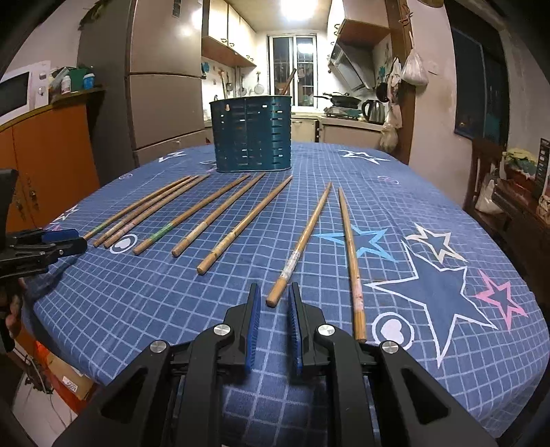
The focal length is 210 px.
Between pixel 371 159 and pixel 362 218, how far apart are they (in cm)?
36.0

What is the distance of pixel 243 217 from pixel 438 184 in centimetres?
154.7

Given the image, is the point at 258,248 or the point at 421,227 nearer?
the point at 258,248

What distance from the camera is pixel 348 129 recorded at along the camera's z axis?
1.344m

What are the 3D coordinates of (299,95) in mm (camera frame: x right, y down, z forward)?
(408, -2265, 2903)

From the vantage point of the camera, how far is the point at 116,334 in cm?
9.7

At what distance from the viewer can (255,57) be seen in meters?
2.388

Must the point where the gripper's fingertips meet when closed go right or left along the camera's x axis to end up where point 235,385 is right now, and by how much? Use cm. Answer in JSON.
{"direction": "left", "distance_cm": 2.0}

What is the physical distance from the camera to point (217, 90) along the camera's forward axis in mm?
2295

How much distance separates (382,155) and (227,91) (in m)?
2.911

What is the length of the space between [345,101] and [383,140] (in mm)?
826

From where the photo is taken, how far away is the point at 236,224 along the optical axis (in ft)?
0.701

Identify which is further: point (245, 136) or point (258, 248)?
point (245, 136)

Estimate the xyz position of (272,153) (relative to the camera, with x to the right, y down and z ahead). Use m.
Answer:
(-0.004, -0.144, 0.358)

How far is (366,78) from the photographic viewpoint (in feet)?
4.963

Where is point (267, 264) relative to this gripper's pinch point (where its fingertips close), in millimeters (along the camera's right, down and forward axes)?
(-6, -13, 31)

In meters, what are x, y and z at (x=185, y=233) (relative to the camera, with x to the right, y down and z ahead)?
(-0.091, -0.001, 0.203)

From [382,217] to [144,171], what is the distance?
0.560 metres

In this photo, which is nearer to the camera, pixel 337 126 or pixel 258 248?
pixel 258 248

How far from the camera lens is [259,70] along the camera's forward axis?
261.4 cm

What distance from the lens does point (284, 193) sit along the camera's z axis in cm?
28.1

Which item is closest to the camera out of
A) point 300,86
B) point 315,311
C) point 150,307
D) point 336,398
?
point 336,398

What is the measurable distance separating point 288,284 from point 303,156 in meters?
0.406

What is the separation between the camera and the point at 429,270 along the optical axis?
0.141m

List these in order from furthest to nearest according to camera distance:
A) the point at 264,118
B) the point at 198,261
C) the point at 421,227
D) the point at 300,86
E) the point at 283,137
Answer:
the point at 300,86 > the point at 283,137 > the point at 264,118 > the point at 421,227 > the point at 198,261

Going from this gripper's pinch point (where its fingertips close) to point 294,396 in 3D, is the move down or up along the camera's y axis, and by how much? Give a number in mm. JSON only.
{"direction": "down", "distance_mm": 39}

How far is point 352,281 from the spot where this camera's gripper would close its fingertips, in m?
0.053
